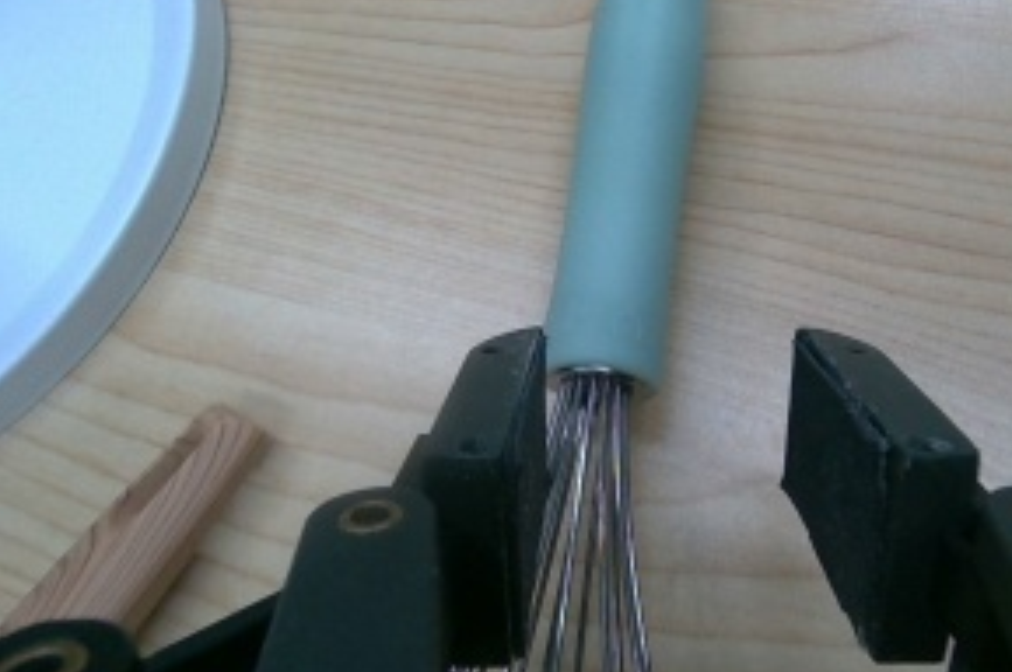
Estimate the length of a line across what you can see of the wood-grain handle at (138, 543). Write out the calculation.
True span ≈ 1.7 cm
Edges: (106, 514), (173, 575)
Span in pixels = sqrt((173 - 106)^2 + (575 - 514)^2) = 91 px
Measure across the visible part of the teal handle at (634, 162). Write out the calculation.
True span ≈ 2.1 cm
Edges: (576, 155), (684, 169)
Span in pixels = sqrt((684 - 576)^2 + (169 - 155)^2) = 109 px
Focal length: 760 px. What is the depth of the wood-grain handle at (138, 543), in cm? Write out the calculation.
Distance from the camera = focal length * true span / span in pixels = 760 * 1.7 / 91 = 14.2 cm
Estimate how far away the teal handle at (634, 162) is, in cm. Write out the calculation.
Distance from the camera = focal length * true span / span in pixels = 760 * 2.1 / 109 = 14.6 cm
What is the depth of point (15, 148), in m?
0.18
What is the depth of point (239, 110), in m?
0.19
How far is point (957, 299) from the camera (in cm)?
15.1
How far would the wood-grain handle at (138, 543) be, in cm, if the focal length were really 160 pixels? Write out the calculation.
Distance from the camera = focal length * true span / span in pixels = 160 * 1.7 / 91 = 3.0 cm
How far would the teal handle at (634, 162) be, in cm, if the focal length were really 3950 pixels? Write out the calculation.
Distance from the camera = focal length * true span / span in pixels = 3950 * 2.1 / 109 = 76.1 cm
